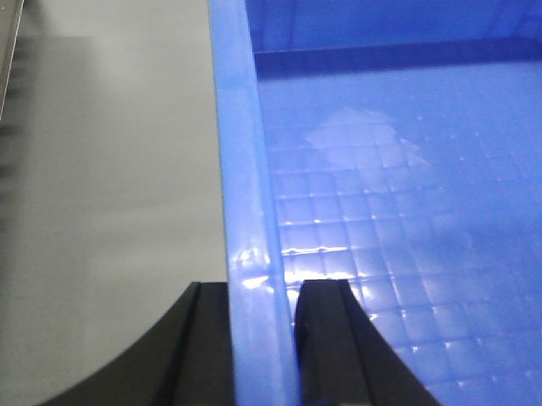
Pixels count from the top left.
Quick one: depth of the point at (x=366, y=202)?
29.5 centimetres
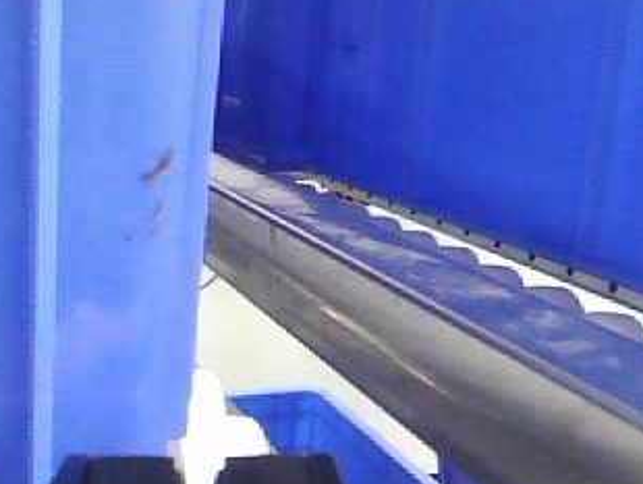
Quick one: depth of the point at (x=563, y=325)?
32.9 centimetres
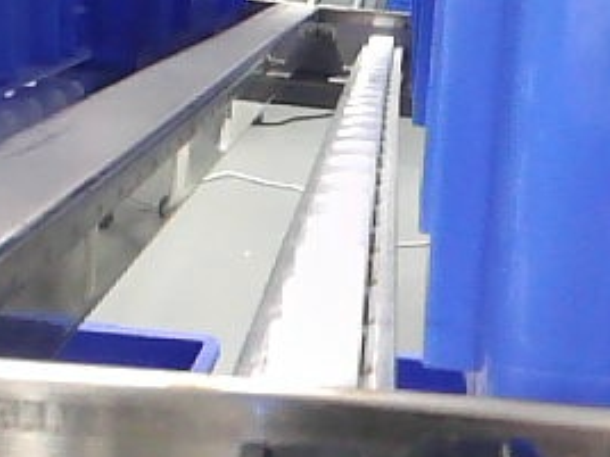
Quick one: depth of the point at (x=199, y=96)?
57.0 centimetres
